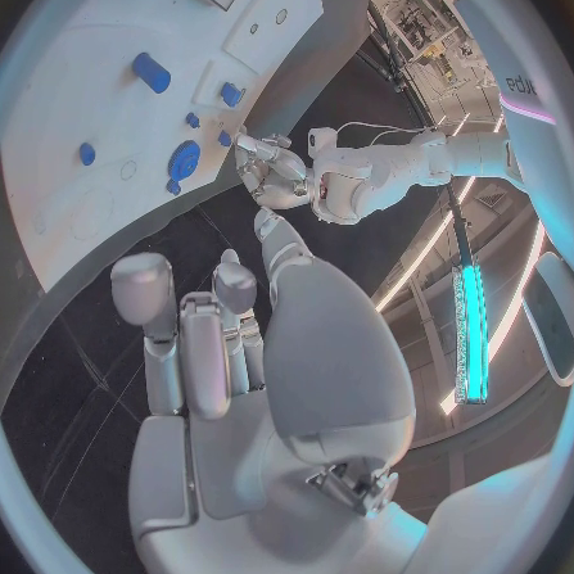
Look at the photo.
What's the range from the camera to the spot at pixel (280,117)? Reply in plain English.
Relative to the camera, the spot at pixel (280,117) sits at a depth of 43.2cm.
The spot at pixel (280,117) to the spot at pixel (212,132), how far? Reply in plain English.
distance from the spot at pixel (280,117) to the spot at pixel (212,132) is roughly 29.3cm
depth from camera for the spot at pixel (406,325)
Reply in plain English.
The spot at pixel (406,325) has a depth from the camera of 235.7cm.
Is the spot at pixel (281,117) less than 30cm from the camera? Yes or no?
no
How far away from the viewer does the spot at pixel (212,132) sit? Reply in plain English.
From where the picture was taken, the spot at pixel (212,132) is about 24.5cm away.
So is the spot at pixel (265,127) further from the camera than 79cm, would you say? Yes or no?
no
